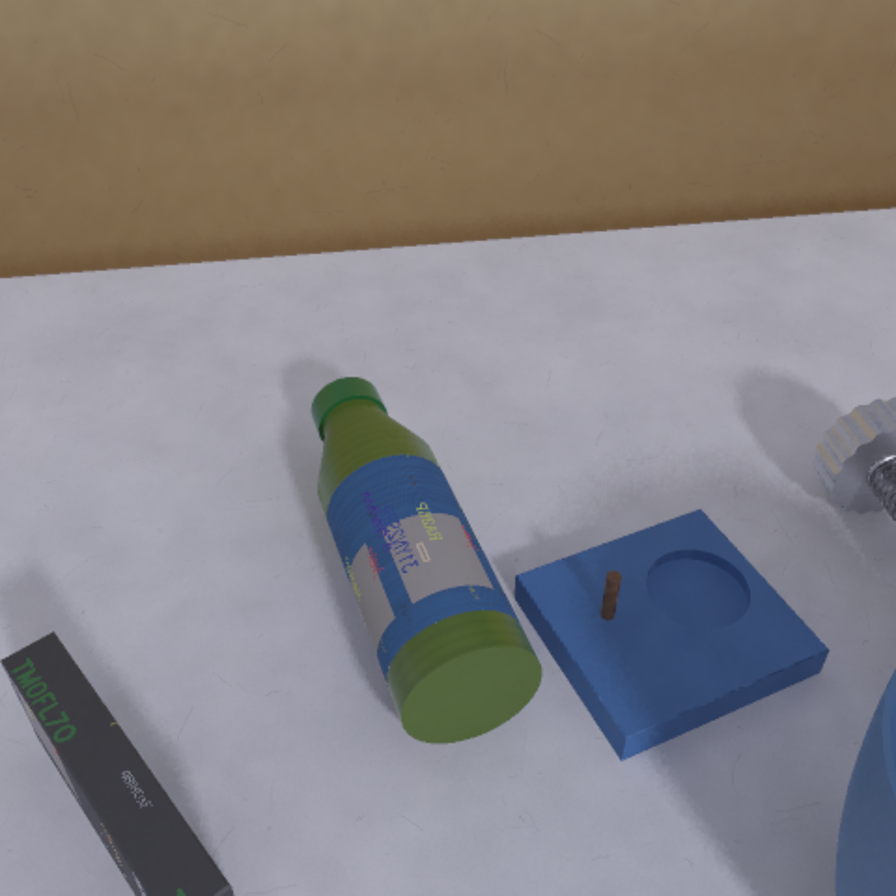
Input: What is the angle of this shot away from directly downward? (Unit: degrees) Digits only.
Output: 48
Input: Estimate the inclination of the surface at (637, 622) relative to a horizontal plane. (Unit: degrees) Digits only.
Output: 0
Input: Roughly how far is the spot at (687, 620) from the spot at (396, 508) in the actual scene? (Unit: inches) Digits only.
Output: 4.5
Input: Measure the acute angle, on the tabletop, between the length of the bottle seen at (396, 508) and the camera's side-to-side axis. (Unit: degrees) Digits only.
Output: 70
